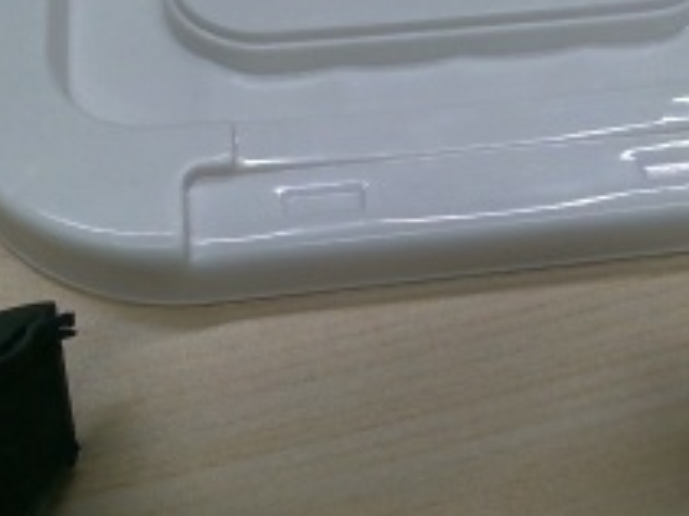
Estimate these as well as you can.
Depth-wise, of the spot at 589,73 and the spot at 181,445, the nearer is the spot at 181,445.
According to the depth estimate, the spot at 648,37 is 12.4 centimetres from the camera.
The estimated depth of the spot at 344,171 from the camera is 10.5 centimetres.
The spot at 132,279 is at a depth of 10.3 centimetres.
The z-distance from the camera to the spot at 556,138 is 10.9 centimetres.
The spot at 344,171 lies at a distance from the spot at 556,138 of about 3.3 centimetres.
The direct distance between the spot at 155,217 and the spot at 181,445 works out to 3.2 centimetres.
